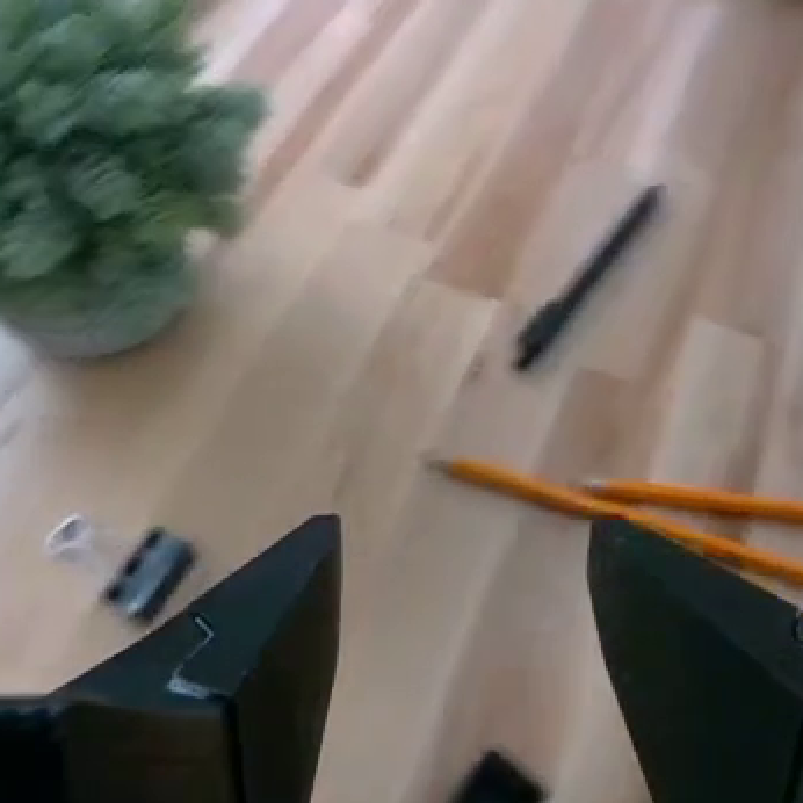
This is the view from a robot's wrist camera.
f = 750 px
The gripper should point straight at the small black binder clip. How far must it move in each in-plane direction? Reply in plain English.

I'd say 11.0 cm left and 9.2 cm down.

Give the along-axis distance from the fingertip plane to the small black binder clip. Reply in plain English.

14.9 cm along the approach axis.

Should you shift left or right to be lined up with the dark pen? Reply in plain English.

Right, judging by the image.

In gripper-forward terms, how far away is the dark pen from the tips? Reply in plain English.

Approximately 27.8 cm.

